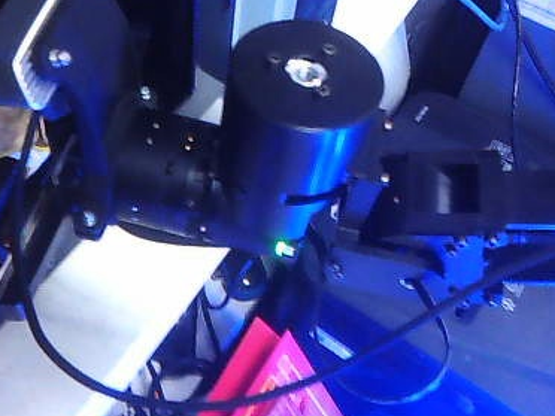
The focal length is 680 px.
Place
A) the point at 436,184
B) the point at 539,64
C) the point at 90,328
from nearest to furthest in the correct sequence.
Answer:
the point at 436,184 < the point at 90,328 < the point at 539,64

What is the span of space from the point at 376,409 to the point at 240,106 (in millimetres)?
586

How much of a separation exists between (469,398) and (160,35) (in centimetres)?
46.2

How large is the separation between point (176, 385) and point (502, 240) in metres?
0.568

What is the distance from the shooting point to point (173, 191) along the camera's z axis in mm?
304

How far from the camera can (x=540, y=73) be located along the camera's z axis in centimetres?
78.7

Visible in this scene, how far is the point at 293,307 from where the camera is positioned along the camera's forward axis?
75.0 centimetres

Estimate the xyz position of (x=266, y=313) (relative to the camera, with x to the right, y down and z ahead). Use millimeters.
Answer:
(-13, 123, 800)

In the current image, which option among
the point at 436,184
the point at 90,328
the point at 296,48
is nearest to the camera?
the point at 296,48

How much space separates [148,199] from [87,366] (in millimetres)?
133

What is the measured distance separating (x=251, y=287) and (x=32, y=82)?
61.5 cm

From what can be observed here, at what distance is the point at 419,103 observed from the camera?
0.853 metres

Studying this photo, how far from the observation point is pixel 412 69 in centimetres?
88.6

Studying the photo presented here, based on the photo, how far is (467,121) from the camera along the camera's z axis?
2.772 feet

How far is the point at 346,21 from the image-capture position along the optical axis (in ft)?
1.871

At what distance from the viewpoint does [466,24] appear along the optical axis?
2.627 feet

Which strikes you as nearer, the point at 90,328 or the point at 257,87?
the point at 257,87

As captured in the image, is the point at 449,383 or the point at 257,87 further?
the point at 449,383

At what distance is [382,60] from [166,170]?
0.532 meters

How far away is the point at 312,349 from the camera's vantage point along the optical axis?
0.761 metres

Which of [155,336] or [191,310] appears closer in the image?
[155,336]

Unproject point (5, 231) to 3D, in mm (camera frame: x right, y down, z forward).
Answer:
(-118, 10, 290)

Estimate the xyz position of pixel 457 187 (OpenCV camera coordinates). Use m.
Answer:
(0.081, -0.010, 0.311)
